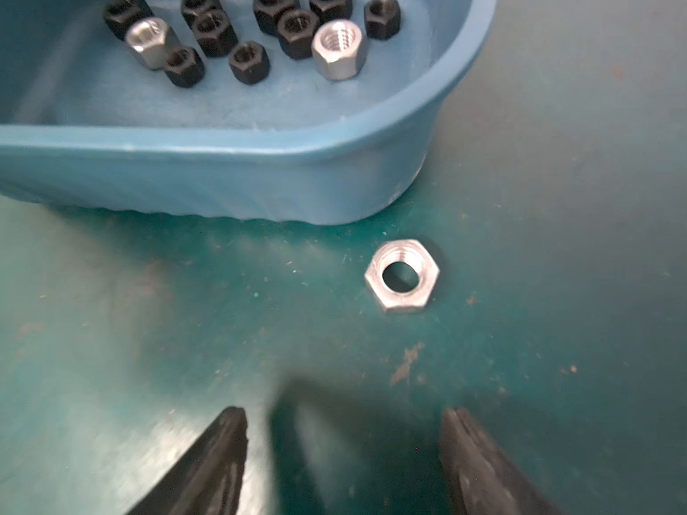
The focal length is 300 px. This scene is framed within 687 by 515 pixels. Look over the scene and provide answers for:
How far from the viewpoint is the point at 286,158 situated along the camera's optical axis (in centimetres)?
7.3

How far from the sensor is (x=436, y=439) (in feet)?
0.336

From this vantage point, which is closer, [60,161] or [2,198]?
[60,161]

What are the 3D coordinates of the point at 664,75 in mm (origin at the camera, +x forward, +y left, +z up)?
(143, -149, 79)

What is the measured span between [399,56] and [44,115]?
0.670ft

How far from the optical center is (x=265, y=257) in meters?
0.131

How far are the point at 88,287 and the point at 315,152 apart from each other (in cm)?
13.3

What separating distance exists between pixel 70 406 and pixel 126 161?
0.099 m

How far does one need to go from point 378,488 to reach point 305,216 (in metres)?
0.091

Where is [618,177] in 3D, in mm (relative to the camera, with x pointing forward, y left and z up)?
(128, -114, 31)

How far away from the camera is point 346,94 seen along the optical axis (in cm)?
15.8

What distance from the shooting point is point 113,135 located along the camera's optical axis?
79 mm

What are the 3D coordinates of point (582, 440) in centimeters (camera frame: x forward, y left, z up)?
(9.9, -7.6, -5.5)

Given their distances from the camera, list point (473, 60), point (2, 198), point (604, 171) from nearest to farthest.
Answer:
1. point (473, 60)
2. point (604, 171)
3. point (2, 198)

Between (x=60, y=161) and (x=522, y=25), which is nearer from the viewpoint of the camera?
(x=60, y=161)

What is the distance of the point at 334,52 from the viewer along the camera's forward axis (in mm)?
151

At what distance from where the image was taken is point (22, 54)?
16.4 cm

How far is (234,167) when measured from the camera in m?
0.085

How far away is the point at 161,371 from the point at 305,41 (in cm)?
16.6

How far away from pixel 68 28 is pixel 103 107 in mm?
63

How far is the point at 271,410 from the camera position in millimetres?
110

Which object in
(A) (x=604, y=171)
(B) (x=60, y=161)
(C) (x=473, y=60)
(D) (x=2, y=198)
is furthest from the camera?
(D) (x=2, y=198)

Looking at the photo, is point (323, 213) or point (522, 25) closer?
point (323, 213)
